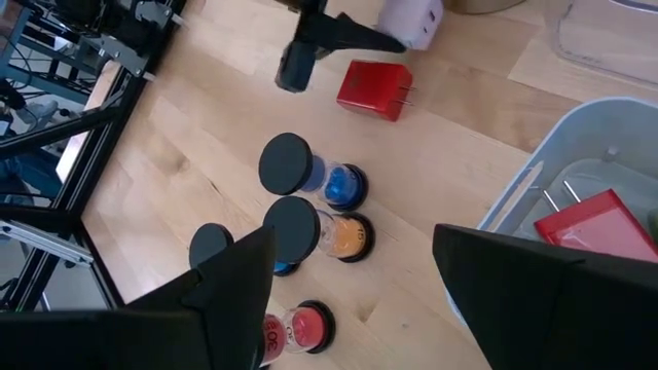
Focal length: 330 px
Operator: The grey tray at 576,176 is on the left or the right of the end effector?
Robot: right
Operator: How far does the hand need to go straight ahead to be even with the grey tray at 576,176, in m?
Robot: 0.119
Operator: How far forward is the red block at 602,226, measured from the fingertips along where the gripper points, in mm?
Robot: 75
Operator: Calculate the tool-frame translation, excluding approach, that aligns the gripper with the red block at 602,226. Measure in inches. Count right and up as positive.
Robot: (+5.9, -1.4)
